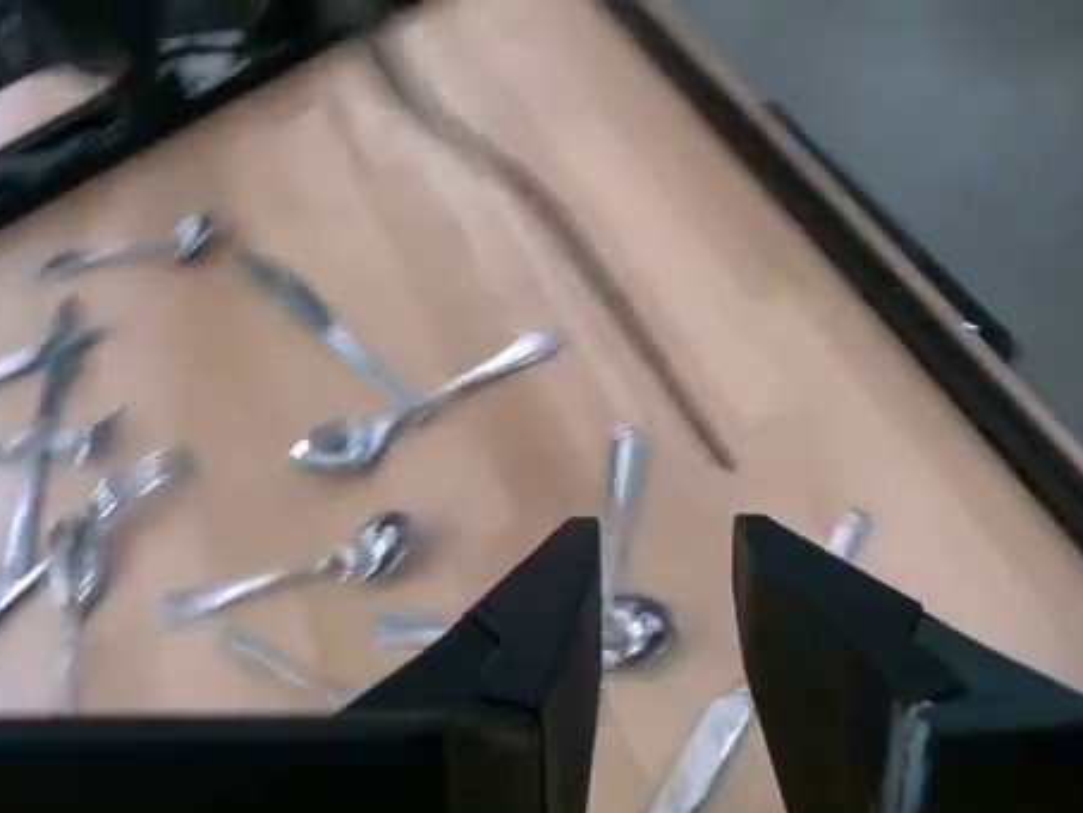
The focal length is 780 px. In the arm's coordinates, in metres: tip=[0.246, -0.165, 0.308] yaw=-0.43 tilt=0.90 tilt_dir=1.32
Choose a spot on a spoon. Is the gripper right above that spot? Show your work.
Spoon: at (343, 445)
Spot straight below the gripper: (752, 777)
Offset right in the picture ≈ -0.232 m
Offset up in the picture ≈ 0.191 m
Picture right, in the arm's axes = (cos(yaw), sin(yaw)) = (cos(-0.43), sin(-0.43)) = (0.909, -0.417)
Picture up, in the arm's axes = (-sin(yaw), cos(yaw)) = (0.417, 0.909)
Move = offset right × picture right + offset up × picture up = -0.232 × (0.909, -0.417) + 0.191 × (0.417, 0.909) = (-0.131, 0.270) m
New position = tip + move = (0.246, -0.165) + (-0.131, 0.270) = (0.115, 0.105) m
Length of the move = √((-0.131)² + 0.270²) = 0.300 m
Lined up (within 0.02 m)? 0.300 ≥ 0.02, so no
